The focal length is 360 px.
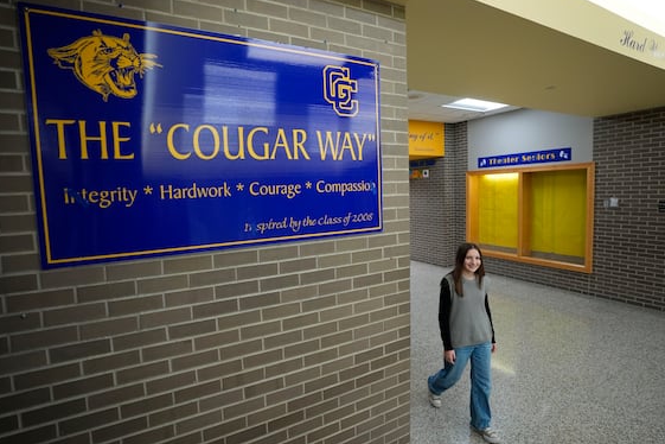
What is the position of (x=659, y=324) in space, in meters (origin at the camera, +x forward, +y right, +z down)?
(5.32, 4.77, 1.50)

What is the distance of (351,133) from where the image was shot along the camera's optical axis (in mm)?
2204

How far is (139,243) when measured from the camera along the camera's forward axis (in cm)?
164

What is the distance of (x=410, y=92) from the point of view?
19.6ft

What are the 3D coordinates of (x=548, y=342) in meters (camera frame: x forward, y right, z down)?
(4.72, 2.81, 1.57)

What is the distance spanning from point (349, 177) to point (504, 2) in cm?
164

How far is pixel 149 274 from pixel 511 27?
10.00ft

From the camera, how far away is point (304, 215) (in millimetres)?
2056

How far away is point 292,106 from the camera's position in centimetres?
200

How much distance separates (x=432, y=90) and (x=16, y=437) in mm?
5180

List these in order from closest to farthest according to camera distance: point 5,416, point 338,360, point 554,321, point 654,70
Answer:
point 5,416
point 338,360
point 654,70
point 554,321

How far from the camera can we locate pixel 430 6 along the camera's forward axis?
2.48 meters

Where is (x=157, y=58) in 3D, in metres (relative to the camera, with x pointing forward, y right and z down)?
(1.67, -0.81, -0.75)

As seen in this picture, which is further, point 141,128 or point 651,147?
point 651,147

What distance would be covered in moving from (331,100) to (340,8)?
558 millimetres

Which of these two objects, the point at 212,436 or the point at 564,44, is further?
the point at 564,44

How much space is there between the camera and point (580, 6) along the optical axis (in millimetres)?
2996

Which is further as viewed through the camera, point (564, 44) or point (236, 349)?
point (564, 44)

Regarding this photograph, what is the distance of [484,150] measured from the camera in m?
8.47

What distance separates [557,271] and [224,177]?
7455 mm

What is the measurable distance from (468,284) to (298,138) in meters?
1.82

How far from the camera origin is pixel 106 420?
1622 mm

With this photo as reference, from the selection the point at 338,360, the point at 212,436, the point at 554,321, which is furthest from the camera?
the point at 554,321
